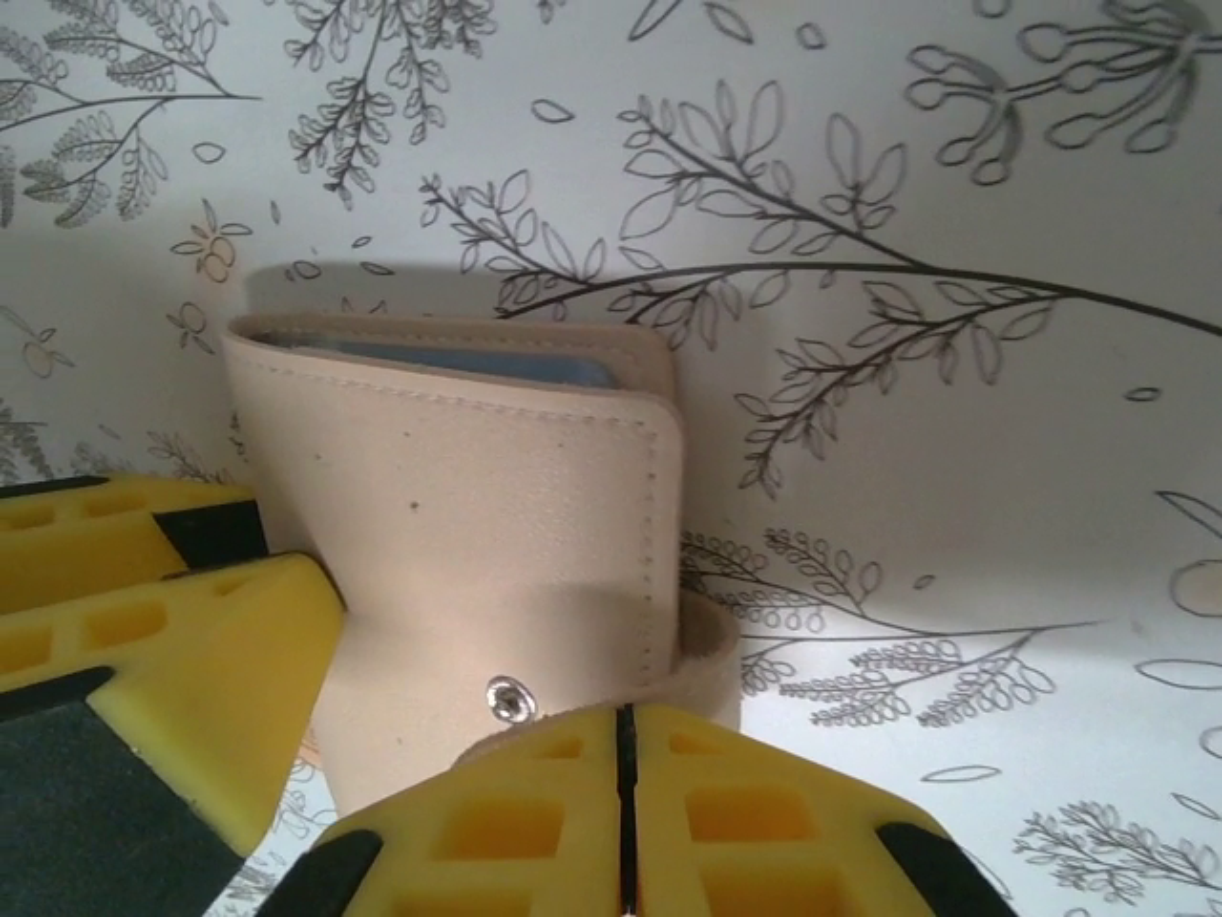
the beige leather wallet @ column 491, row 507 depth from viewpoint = 10cm
